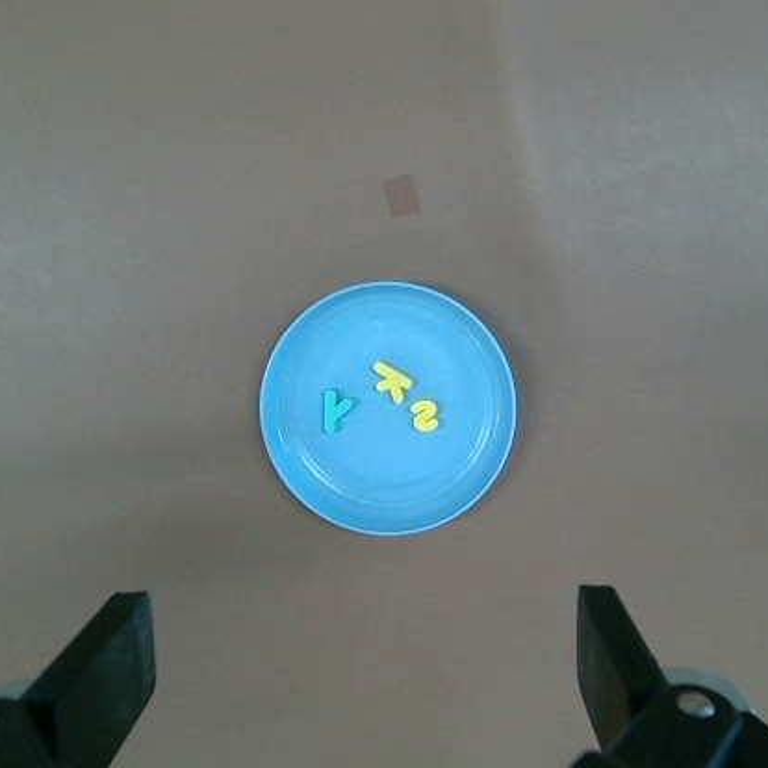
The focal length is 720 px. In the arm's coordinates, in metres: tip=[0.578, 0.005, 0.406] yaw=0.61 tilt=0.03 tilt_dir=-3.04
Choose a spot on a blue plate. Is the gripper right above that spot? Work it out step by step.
Blue plate: pixel (390, 386)
Where the gripper would land: (417, 372)
Gap right in the image ~ -0.021 m
Gap up in the image ~ -0.010 m
Image right, in the arm's axes = (cos(yaw), sin(yaw)) = (cos(0.61), sin(0.61)) = (0.820, 0.573)
Image up, in the arm's axes = (-sin(yaw), cos(yaw)) = (-0.573, 0.820)
Move = gap right * image right + gap up * image up = -0.021 * (0.820, 0.573) + (-0.010) * (-0.573, 0.820) = (-0.011, -0.020) m
Target = tip + move = (0.578, 0.005) + (-0.011, -0.020) = (0.567, -0.015) m
Length of the move = sqrt((-0.011)**2 + (-0.020)**2) = 0.023 m
Lined up (within 0.02 m)? 0.023 >= 0.02, so no
